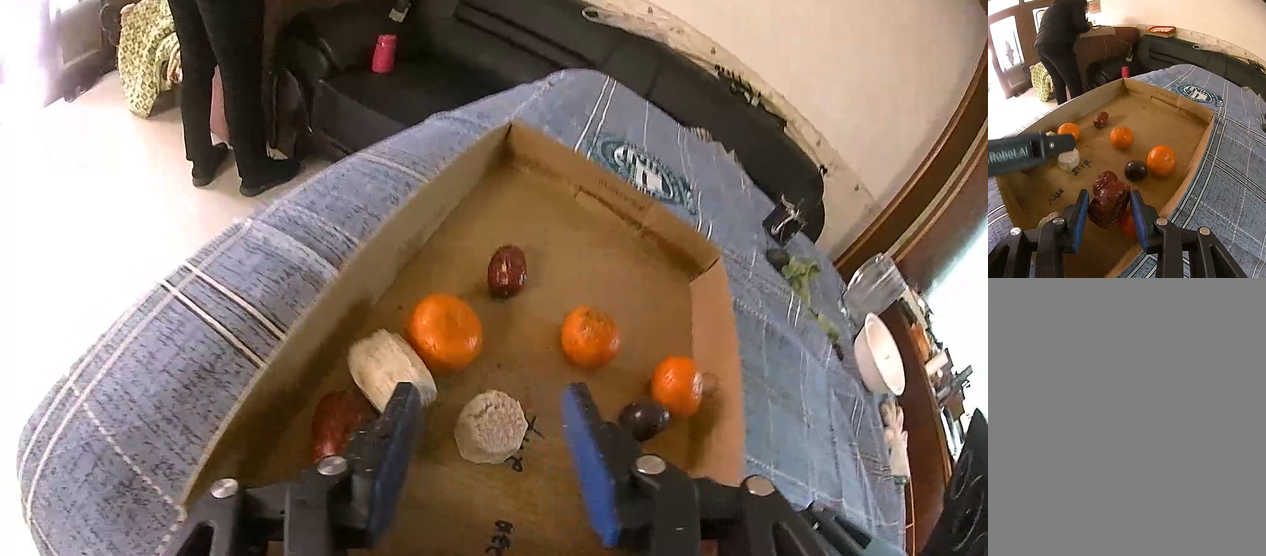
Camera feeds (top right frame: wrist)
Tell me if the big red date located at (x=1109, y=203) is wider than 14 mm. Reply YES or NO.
YES
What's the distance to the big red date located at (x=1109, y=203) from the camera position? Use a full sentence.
The estimated depth of the big red date located at (x=1109, y=203) from the camera is 106 mm.
